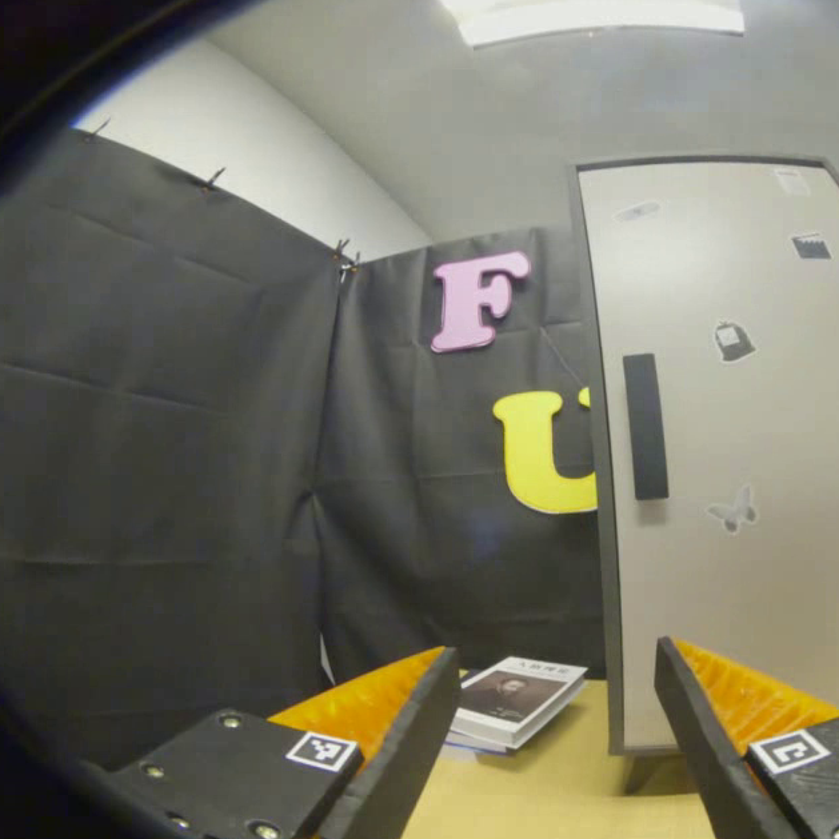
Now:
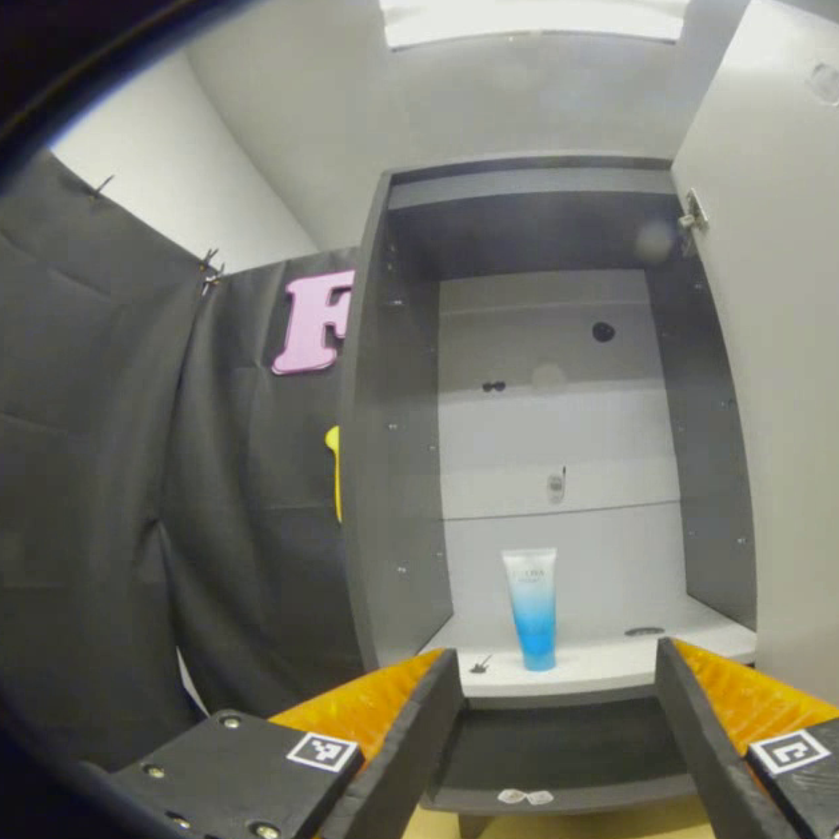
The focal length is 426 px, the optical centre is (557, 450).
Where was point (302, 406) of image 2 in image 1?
[466, 380]
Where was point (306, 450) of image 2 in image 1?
[472, 421]
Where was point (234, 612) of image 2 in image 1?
[390, 578]
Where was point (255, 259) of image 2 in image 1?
[387, 247]
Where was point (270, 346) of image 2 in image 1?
[425, 326]
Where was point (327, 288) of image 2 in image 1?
[477, 272]
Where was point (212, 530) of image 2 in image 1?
[373, 500]
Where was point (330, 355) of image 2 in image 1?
[489, 333]
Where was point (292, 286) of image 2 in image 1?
[441, 270]
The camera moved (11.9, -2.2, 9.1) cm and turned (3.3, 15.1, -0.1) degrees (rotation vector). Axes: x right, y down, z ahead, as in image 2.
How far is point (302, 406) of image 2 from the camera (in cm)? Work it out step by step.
Same point in image 1: (466, 380)
Lens distortion: too large to triangulate
Depth ≈ 95.6 cm
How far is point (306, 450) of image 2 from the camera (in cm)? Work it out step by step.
Same point in image 1: (472, 421)
Lens distortion: too large to triangulate
Depth ≈ 93.0 cm
